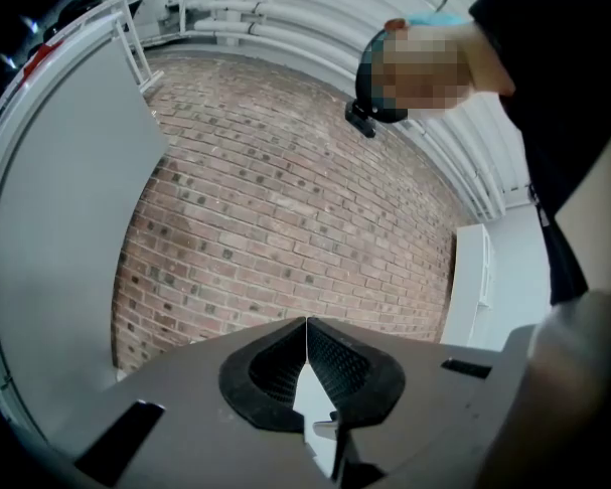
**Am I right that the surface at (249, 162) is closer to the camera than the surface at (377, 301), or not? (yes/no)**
Yes

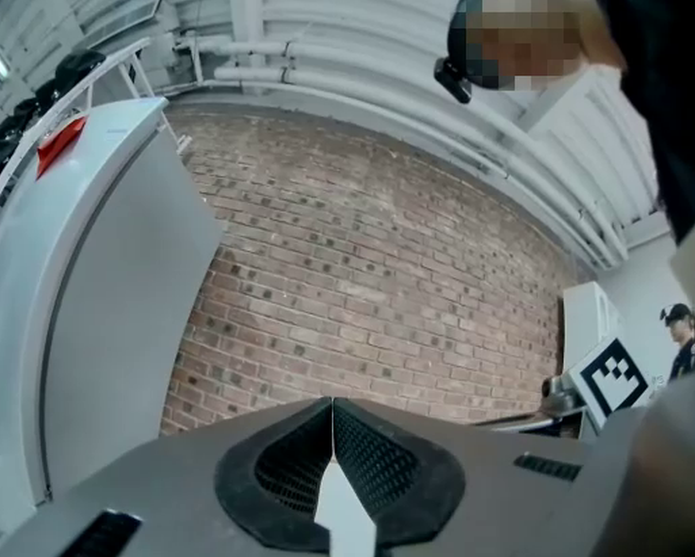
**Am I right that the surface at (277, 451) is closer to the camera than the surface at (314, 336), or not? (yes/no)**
Yes

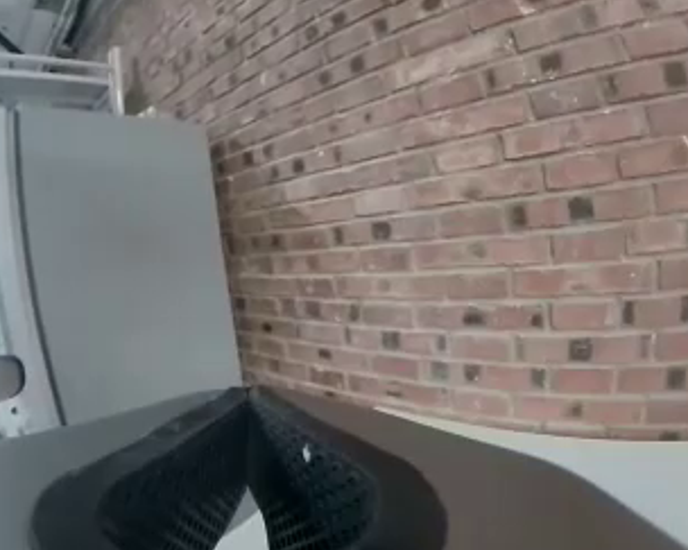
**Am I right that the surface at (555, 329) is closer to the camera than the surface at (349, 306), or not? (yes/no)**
Yes

